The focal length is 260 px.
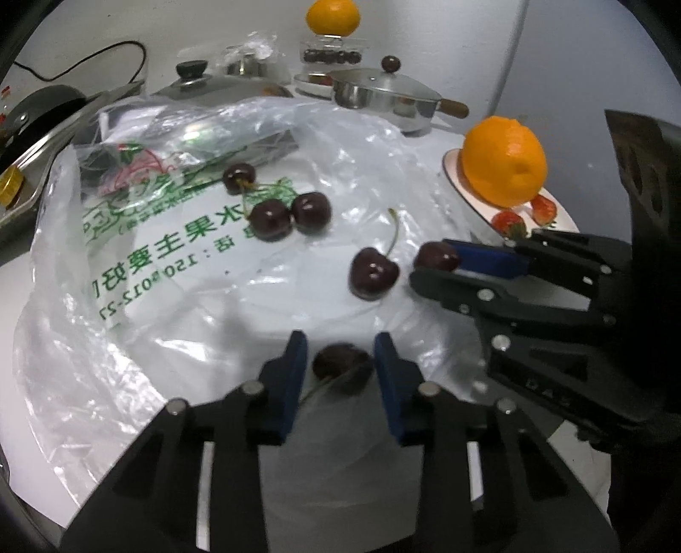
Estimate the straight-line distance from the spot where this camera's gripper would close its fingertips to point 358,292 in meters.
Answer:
0.031

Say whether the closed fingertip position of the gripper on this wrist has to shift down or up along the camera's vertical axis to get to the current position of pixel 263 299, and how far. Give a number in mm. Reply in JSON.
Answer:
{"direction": "up", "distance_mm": 21}

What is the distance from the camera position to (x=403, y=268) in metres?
0.157

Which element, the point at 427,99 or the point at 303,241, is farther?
the point at 427,99

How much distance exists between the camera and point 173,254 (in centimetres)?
15.3

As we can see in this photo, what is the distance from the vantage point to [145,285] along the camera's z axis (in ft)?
0.443

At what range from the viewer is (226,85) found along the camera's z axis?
0.227m

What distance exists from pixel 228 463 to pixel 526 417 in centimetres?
8.8

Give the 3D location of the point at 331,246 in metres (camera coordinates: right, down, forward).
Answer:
(-0.005, -0.019, 0.173)

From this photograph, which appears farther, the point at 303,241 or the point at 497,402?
the point at 303,241

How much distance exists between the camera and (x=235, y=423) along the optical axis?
6.2 cm

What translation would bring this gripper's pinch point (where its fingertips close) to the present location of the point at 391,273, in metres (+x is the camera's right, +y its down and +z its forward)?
(0.029, -0.036, 0.011)

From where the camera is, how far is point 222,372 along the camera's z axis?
0.373ft

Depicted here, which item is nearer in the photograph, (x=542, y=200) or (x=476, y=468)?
(x=476, y=468)

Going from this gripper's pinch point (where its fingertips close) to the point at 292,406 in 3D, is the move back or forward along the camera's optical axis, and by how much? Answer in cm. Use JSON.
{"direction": "back", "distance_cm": 5.0}

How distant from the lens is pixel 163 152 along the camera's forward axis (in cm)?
15.8

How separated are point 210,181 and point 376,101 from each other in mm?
219

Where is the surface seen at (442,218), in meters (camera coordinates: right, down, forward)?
(0.065, -0.036, 0.153)

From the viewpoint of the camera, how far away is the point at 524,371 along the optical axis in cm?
6.6

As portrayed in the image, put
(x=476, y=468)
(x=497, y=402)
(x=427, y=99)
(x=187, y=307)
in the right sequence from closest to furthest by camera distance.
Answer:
(x=497, y=402) < (x=476, y=468) < (x=187, y=307) < (x=427, y=99)

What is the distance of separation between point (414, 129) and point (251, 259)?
296 mm

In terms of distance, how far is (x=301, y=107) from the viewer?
0.555 feet

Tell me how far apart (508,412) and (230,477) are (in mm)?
82

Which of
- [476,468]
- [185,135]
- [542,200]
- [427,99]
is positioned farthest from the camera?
[427,99]

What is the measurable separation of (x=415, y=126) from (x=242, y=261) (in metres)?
0.296

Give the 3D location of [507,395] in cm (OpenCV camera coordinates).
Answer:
(10.2, 7.3, 12.2)

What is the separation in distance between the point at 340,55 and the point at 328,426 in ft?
1.686
